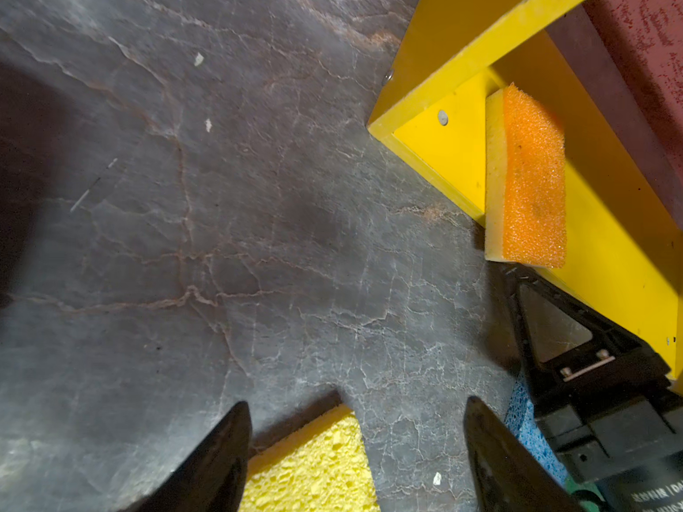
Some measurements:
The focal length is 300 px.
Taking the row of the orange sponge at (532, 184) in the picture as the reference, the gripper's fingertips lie below it.
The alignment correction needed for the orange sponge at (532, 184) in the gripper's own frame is 13 cm right and 3 cm up.
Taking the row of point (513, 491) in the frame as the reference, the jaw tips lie above it.
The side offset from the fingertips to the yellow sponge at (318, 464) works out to 2 cm left.
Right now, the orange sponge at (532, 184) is 20 cm from the gripper tips.
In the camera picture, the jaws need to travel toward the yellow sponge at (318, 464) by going down.
